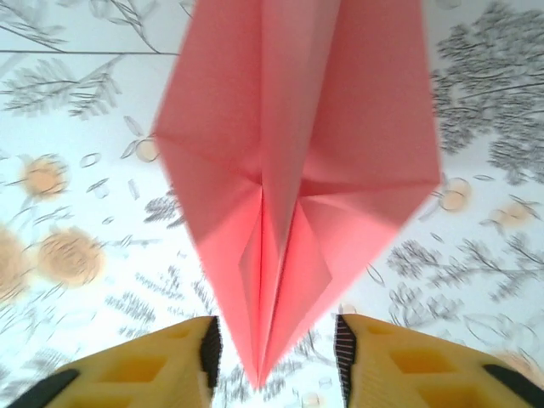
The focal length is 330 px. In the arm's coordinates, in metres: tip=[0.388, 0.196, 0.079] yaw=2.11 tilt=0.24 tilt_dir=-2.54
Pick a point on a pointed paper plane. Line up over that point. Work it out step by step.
Pointed paper plane: at (295, 129)
Spot straight below the gripper: (278, 255)
Offset right in the image ≈ 0.006 m
Offset up in the image ≈ 0.056 m
Image right, in the arm's axes = (cos(yaw), sin(yaw)) = (cos(2.11), sin(2.11)) = (-0.513, 0.858)
Image up, in the arm's axes = (-sin(yaw), cos(yaw)) = (-0.858, -0.513)
Move = offset right × image right + offset up × image up = 0.006 × (-0.513, 0.858) + 0.056 × (-0.858, -0.513) = (-0.051, -0.024) m
New position = tip + move = (0.388, 0.196) + (-0.051, -0.024) = (0.337, 0.172) m
Length of the move = √((-0.051)² + (-0.024)²) = 0.056 m
Lined up before moving (within 0.02 m)? 0.056 ≥ 0.02, so no
